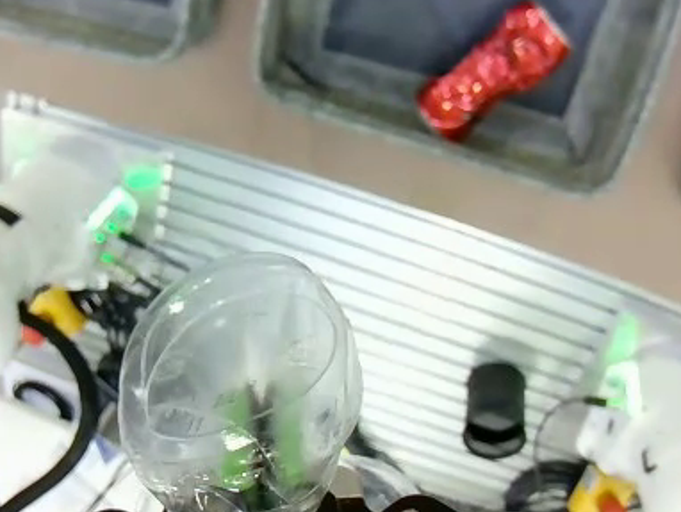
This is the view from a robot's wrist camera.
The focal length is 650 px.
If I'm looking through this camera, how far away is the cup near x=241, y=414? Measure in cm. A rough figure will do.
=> 10
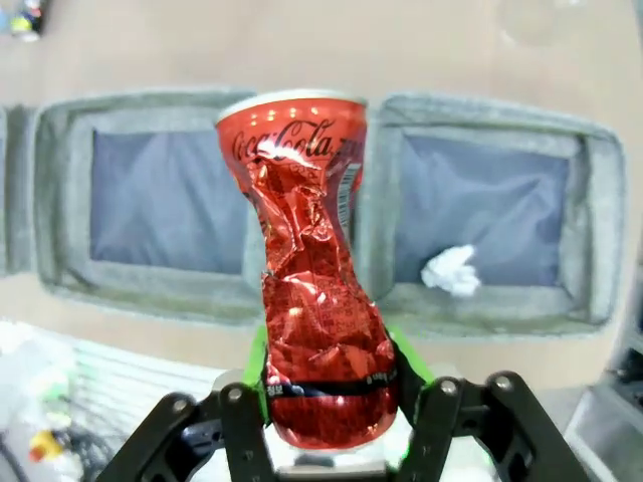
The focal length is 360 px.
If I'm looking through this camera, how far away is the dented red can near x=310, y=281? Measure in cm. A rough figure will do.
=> 12
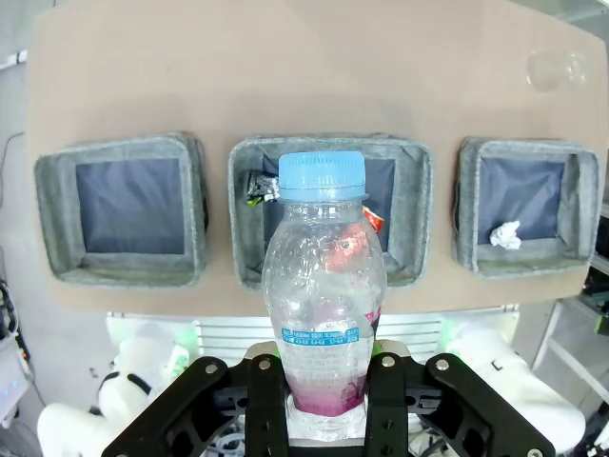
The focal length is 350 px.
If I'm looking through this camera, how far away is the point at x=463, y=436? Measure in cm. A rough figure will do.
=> 9
